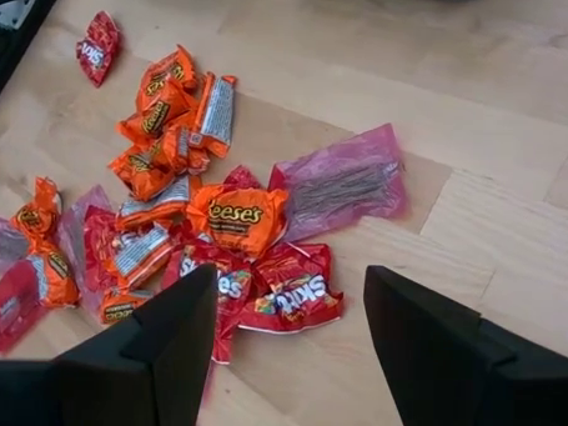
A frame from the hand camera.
1. From the camera's angle, does the pinkish-mauve wrapper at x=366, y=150 head right if it's pushed at the orange packet at x=137, y=213?
no
2. After a horizontal flip of the picture, which one should I tell a viewer is the leftmost, the pinkish-mauve wrapper or the orange packet at x=137, y=213?
the pinkish-mauve wrapper
3. With +z pointing forward from the camera, does the red packet at x=99, y=46 have the lesser z coordinate compared with the pinkish-mauve wrapper?
no
4. With y measured upward from the image's bottom edge, which of the orange packet at x=137, y=213 or the red packet at x=99, y=46 comes first when sorting by y descending?
the red packet
